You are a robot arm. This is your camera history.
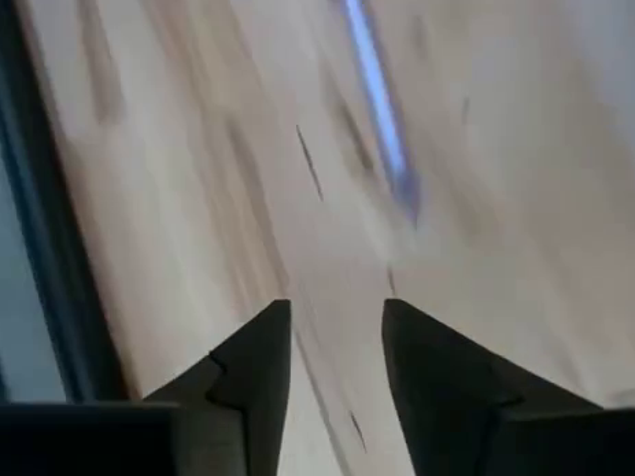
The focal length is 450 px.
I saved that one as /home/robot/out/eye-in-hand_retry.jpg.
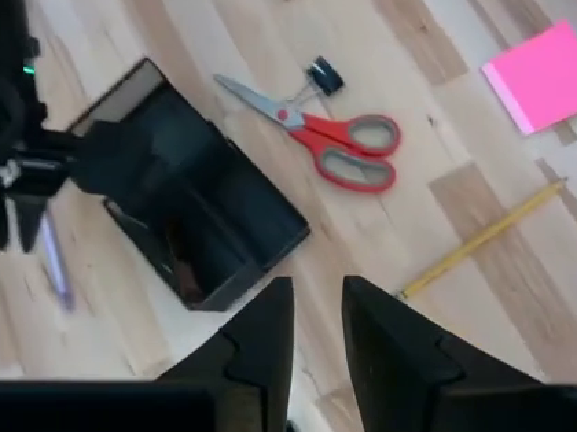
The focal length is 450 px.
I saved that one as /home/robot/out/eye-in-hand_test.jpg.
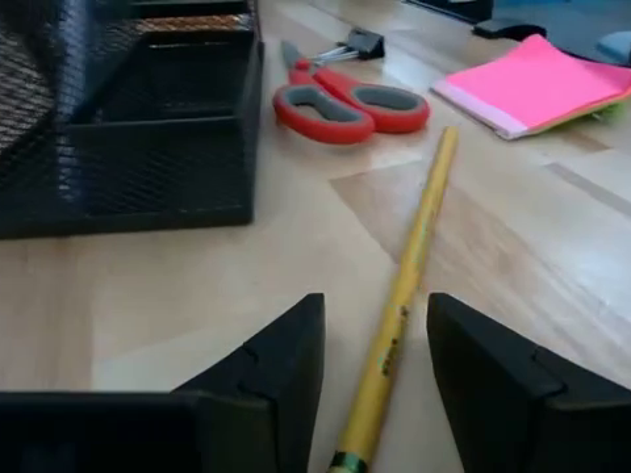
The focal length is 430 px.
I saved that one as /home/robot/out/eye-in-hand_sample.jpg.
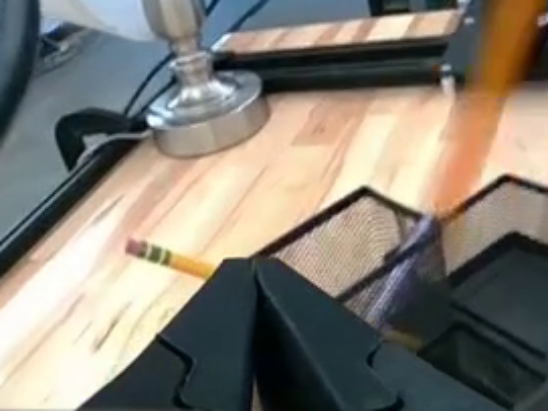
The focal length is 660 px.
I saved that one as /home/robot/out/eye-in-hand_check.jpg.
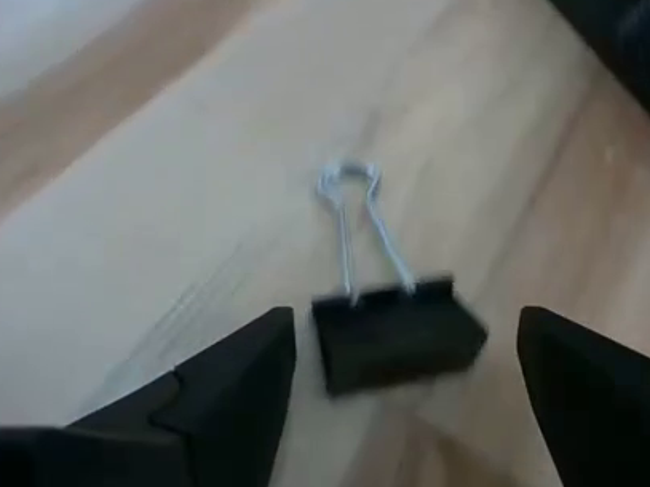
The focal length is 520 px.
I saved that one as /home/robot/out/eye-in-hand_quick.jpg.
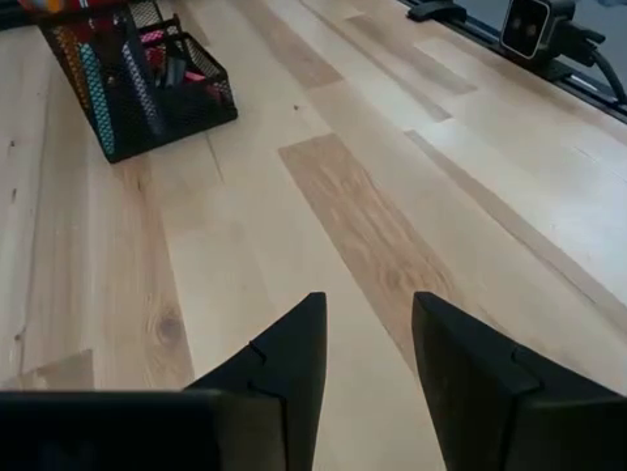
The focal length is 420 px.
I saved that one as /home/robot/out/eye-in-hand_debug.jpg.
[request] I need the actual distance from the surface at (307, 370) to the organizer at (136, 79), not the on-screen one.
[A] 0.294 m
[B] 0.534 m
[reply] [A]
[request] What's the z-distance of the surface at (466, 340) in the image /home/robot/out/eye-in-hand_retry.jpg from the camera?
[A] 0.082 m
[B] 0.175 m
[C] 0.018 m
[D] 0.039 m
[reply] [A]
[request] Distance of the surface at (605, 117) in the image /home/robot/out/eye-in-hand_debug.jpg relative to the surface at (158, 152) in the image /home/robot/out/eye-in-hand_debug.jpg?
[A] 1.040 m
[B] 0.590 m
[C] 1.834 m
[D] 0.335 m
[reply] [D]
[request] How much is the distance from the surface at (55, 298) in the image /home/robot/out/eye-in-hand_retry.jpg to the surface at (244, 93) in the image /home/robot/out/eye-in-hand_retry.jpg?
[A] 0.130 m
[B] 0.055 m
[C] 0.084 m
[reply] [A]
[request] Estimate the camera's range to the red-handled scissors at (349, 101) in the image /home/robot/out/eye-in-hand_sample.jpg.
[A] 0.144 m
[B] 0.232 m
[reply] [B]
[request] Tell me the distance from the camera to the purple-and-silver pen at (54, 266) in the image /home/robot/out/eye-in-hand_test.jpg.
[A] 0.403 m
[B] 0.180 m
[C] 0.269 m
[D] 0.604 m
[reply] [A]
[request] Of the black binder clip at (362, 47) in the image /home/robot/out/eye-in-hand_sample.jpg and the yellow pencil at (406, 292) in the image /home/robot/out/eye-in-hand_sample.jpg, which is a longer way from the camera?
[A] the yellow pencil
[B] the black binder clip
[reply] [B]
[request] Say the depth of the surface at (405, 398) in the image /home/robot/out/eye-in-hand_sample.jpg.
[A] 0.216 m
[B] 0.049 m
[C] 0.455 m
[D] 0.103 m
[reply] [D]
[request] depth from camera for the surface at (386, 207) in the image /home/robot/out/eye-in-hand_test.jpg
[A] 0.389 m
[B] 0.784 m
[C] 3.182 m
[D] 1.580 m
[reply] [A]
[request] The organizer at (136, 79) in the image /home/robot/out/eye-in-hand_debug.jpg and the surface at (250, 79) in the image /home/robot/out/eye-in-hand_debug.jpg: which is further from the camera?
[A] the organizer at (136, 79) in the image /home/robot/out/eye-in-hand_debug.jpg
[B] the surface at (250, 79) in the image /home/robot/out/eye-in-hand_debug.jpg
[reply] [B]
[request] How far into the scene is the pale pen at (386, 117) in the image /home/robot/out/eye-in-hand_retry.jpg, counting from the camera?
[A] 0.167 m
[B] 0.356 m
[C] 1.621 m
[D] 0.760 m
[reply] [A]
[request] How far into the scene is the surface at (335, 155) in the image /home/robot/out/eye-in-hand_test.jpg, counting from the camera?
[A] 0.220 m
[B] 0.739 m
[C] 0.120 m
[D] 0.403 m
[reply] [D]
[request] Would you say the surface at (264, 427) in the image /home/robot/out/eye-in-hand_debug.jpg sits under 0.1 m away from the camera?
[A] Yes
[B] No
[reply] [A]
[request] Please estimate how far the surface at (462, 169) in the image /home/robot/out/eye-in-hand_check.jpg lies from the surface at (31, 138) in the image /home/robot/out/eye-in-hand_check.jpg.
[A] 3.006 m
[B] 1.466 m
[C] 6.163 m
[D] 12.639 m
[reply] [A]
